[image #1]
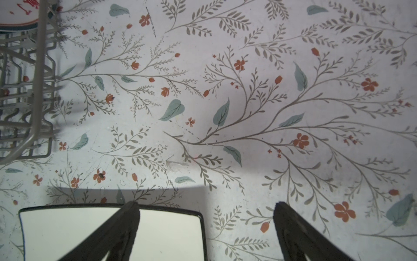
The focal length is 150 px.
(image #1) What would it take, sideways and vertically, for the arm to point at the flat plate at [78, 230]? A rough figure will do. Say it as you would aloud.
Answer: fourteen centimetres left / eight centimetres down
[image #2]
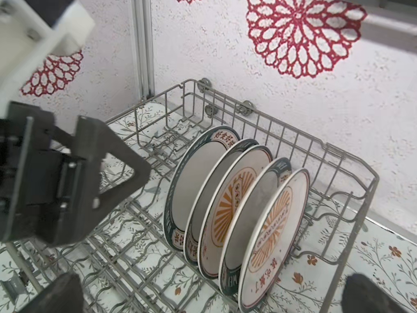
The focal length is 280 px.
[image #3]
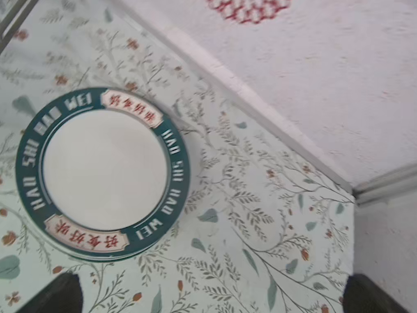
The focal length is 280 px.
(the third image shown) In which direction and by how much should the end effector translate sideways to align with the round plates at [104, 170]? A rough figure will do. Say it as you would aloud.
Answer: thirteen centimetres left
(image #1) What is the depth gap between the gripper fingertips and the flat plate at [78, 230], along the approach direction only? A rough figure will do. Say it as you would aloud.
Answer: four centimetres
